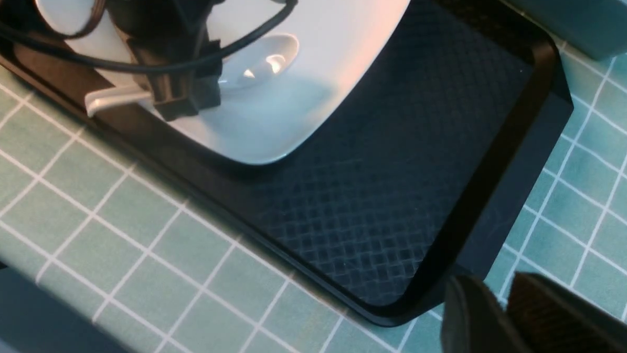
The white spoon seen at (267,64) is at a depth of 37 centimeters.
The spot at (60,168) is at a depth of 35 centimeters.
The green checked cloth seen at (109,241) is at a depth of 34 centimeters.
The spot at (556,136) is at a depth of 38 centimeters.
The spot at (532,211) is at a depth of 39 centimeters.
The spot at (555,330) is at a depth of 9 centimeters.
